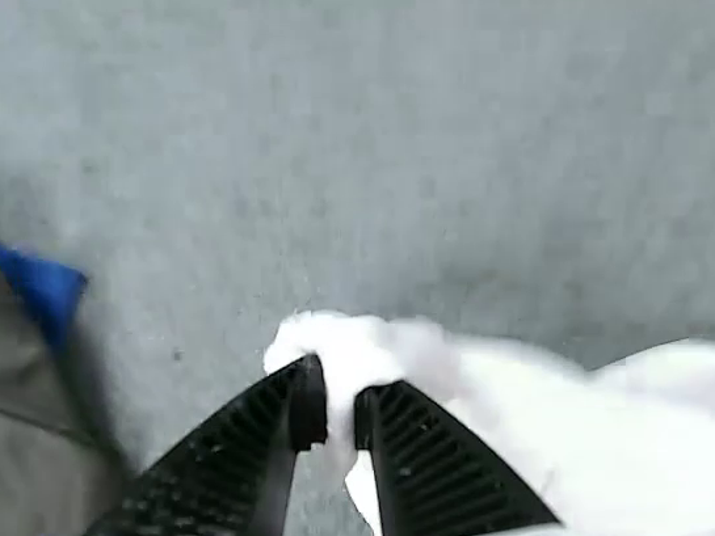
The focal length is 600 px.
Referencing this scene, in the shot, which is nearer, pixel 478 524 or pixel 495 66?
pixel 478 524

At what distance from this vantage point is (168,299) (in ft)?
1.052

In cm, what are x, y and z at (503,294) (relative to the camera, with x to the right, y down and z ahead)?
(7.6, 1.4, 30.9)

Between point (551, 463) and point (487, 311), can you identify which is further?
point (487, 311)

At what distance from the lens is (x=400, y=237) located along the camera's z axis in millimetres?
324

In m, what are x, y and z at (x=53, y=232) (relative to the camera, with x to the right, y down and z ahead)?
(-0.172, -0.020, 0.339)

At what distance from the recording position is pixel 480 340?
302 mm

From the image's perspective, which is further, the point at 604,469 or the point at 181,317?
the point at 181,317

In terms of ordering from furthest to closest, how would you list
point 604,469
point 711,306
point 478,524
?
1. point 711,306
2. point 604,469
3. point 478,524

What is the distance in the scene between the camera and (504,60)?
1.180 feet

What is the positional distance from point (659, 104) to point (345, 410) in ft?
0.996

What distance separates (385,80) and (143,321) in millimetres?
197

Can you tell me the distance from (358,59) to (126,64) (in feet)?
0.475

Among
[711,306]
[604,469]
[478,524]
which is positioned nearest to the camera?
[478,524]

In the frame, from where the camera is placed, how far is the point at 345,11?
38.0 centimetres

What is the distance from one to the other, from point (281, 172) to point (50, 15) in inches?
7.81

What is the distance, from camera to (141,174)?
34.8cm

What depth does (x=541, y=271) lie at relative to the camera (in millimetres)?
313

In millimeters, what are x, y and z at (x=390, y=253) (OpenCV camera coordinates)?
(18, -8, 322)

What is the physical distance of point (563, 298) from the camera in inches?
12.08

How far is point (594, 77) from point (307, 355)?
0.294m

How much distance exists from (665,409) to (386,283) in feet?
0.529

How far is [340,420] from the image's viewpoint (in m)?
0.128
